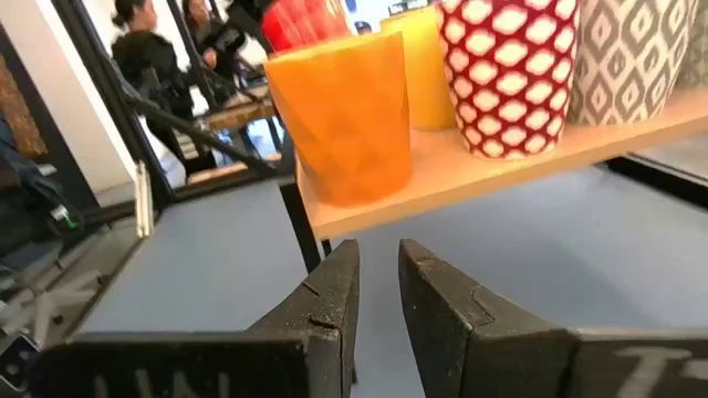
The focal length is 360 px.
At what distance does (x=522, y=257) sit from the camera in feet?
1.15

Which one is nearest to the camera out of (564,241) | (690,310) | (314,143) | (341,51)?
(341,51)

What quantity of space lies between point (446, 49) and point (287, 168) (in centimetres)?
12.5

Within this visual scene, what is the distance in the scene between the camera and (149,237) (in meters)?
0.56

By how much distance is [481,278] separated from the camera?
1.102ft

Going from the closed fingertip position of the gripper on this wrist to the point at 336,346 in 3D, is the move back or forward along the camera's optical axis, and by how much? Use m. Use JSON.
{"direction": "back", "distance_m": 0.060}

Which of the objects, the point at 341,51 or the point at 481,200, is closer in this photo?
the point at 341,51

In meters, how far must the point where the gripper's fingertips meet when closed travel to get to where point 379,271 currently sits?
0.27

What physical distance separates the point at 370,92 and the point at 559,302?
0.24 m

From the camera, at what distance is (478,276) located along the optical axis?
13.33 inches

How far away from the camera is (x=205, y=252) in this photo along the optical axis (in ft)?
1.57

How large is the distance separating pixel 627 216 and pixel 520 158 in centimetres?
22.6

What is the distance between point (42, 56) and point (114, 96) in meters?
1.91

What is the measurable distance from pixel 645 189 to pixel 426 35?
32.4cm

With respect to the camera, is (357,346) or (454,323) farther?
(357,346)

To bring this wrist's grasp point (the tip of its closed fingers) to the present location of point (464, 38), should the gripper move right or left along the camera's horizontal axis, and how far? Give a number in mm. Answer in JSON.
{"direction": "right", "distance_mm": 54}

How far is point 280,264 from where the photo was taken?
42.0cm

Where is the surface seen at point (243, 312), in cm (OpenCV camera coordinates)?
(-11.1, 11.3, 36.3)

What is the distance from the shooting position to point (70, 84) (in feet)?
6.47

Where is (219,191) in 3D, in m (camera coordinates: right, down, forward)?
(-0.251, -0.016, 0.671)

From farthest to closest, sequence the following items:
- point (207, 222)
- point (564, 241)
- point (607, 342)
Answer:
point (207, 222), point (564, 241), point (607, 342)

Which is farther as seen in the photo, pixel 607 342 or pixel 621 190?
pixel 621 190

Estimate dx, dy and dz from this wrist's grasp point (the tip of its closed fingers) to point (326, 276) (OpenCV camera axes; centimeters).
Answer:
(-1.6, -0.2, -3.1)

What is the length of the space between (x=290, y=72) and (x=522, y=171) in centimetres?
15.3

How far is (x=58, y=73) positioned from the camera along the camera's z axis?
1939mm

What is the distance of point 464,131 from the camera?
25.0cm

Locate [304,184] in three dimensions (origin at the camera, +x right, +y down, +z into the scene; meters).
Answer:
(-0.034, -0.011, 0.246)
